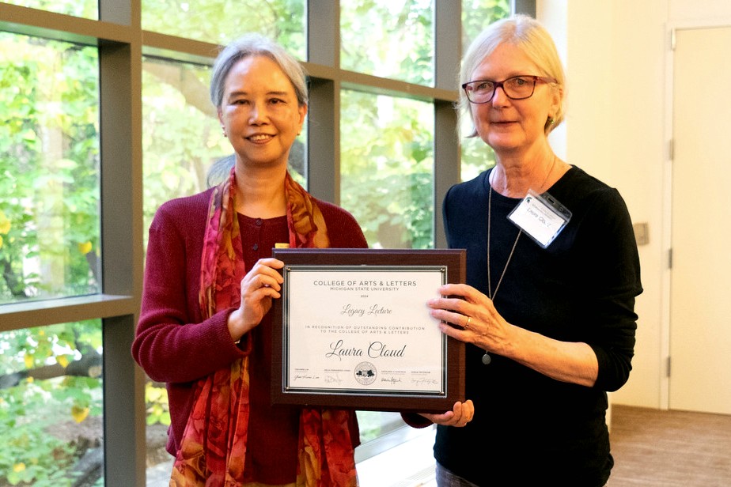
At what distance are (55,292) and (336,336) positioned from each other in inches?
39.4

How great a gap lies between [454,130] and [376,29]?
659mm

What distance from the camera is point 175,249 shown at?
1546mm

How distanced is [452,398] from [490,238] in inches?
16.1

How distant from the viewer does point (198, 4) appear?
257 centimetres

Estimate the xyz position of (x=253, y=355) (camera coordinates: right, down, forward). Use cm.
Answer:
(-22, 22, 156)

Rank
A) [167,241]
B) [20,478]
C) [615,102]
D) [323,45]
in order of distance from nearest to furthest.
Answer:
[167,241] → [20,478] → [323,45] → [615,102]

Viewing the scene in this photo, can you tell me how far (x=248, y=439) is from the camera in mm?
1521

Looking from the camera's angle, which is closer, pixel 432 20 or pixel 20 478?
pixel 20 478

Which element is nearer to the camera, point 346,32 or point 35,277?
point 35,277

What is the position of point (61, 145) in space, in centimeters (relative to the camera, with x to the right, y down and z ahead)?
(-84, -27, 215)

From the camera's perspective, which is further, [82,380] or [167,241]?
[82,380]

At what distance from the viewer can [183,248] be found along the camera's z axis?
1.56m

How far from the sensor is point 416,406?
148cm

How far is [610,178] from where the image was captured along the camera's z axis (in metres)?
5.50

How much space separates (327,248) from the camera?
153cm

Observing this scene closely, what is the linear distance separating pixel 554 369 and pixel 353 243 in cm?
49

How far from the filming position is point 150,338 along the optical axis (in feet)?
4.82

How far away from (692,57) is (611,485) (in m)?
3.09

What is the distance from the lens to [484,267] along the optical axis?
5.59 ft

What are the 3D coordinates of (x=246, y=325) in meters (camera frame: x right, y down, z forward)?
(-0.22, 0.15, 1.45)

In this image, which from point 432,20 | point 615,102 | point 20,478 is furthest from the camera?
point 615,102

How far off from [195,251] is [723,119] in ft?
16.0
